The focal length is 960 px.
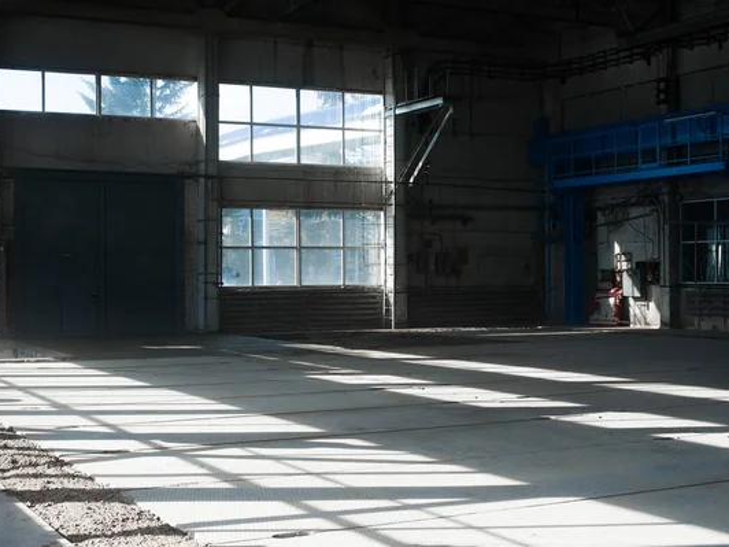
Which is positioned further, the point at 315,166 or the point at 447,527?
the point at 315,166

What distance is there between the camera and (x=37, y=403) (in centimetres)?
1160

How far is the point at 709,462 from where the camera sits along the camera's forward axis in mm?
7739

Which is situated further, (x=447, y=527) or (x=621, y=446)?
(x=621, y=446)

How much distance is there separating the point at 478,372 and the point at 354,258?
11.7m

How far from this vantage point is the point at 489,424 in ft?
32.5

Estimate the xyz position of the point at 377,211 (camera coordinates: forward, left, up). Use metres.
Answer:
(26.62, -0.36, 1.71)

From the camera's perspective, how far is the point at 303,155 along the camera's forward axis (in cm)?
2566

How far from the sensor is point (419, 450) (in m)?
8.45

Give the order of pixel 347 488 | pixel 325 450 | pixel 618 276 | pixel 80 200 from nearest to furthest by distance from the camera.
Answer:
pixel 347 488, pixel 325 450, pixel 80 200, pixel 618 276

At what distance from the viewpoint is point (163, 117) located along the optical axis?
24.1m

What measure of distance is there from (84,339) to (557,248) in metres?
13.8

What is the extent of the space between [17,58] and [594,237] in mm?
16458

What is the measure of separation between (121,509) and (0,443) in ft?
9.81

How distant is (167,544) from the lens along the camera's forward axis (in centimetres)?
554

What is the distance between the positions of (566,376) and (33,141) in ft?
47.4

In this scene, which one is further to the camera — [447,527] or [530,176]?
[530,176]

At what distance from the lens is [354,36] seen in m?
26.0

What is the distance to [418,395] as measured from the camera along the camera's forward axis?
40.1 ft

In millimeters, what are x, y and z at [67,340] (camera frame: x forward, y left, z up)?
(21784, 6673, -1511)

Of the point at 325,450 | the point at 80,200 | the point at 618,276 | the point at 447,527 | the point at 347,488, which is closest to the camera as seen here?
the point at 447,527

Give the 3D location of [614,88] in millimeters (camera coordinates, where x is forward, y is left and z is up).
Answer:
(27279, -7121, 5267)

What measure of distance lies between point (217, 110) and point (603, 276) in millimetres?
11845
